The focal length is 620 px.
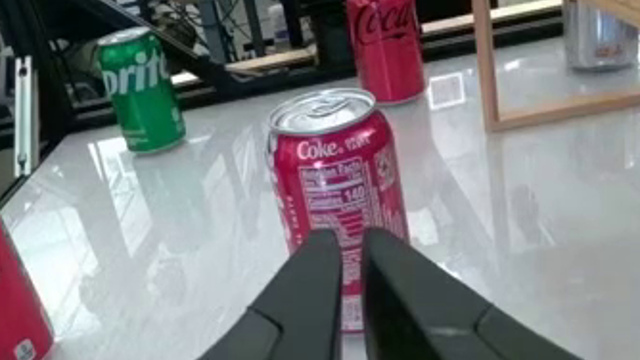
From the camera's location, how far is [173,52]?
2.479 feet

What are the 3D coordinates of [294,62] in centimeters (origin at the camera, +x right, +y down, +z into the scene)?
(-3.5, -15.5, 81.4)

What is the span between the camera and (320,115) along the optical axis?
30.6cm

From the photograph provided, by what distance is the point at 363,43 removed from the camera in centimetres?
61.7

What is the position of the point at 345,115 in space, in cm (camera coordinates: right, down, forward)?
(1.2, -3.1, 30.1)

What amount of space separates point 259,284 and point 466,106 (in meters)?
0.297

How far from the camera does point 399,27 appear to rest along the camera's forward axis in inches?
23.66

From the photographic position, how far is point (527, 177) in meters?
0.453

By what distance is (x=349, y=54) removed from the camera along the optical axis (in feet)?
2.444

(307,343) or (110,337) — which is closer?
(307,343)

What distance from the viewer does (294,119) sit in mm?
307

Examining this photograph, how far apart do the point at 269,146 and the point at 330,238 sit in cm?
21.0

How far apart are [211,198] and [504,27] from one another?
472mm

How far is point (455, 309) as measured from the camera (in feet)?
0.249

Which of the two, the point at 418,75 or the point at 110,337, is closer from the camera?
the point at 110,337

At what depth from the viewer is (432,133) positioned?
21.87 inches

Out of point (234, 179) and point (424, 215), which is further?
point (234, 179)

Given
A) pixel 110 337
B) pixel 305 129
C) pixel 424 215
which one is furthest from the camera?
pixel 424 215

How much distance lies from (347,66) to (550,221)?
0.403 metres

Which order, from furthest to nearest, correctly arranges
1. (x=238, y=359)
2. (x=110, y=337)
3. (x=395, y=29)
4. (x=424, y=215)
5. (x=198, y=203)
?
(x=395, y=29)
(x=198, y=203)
(x=424, y=215)
(x=110, y=337)
(x=238, y=359)

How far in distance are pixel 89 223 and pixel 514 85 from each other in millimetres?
424

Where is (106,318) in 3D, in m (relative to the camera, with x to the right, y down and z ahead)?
(-0.138, 0.089, 0.396)

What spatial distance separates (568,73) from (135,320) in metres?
0.473
